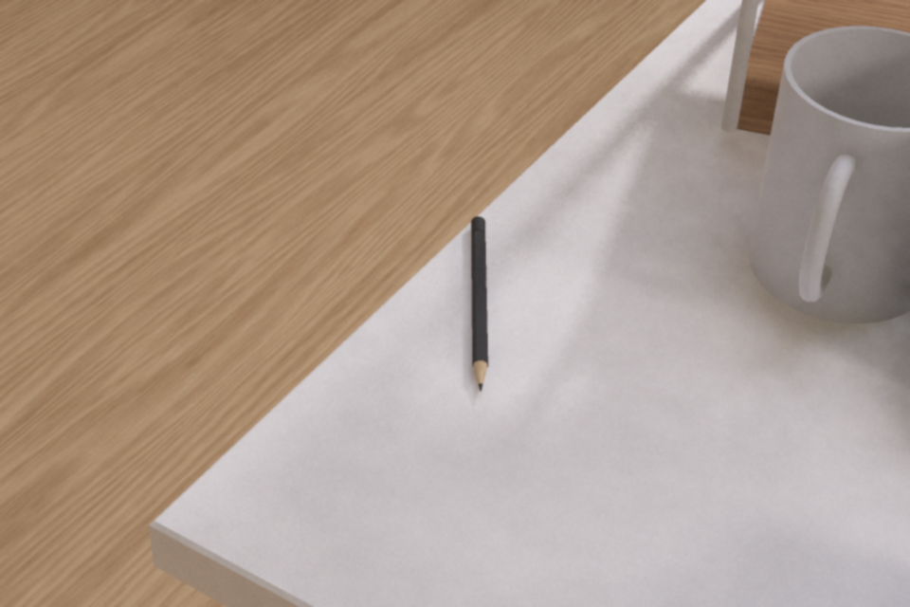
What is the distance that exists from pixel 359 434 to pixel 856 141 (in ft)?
0.855

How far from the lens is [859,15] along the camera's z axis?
1037mm

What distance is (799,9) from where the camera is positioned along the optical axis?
103.9 centimetres

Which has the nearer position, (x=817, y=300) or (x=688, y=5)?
(x=817, y=300)

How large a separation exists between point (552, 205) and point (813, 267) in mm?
172

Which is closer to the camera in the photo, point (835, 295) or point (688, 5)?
point (835, 295)

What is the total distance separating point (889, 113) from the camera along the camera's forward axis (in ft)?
2.773

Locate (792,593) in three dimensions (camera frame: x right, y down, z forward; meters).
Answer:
(0.139, 0.119, 0.691)

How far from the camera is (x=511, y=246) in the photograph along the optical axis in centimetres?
86.2

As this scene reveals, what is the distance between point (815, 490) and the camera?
73.7 cm

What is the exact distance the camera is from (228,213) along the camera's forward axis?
84.87 inches

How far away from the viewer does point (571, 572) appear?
2.283 feet

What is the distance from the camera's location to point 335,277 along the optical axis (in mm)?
2065

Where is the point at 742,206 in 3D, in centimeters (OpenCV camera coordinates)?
(15.4, -5.2, 89.6)

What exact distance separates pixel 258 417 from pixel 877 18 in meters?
1.011

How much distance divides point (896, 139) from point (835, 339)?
0.110 m

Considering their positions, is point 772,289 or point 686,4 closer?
point 772,289
